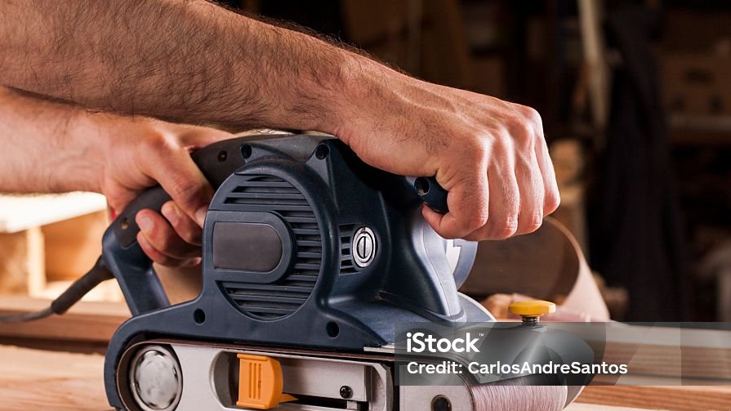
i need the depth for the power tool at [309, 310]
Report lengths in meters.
Close to 0.807 meters.
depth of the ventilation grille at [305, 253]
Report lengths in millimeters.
That's 811 millimeters.
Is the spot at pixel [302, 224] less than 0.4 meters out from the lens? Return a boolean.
false
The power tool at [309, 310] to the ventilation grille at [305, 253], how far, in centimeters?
Looks like 3.2 centimeters.
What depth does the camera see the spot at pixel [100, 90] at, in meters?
Approximately 0.848 meters.
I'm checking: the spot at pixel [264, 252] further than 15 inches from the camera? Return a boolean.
true
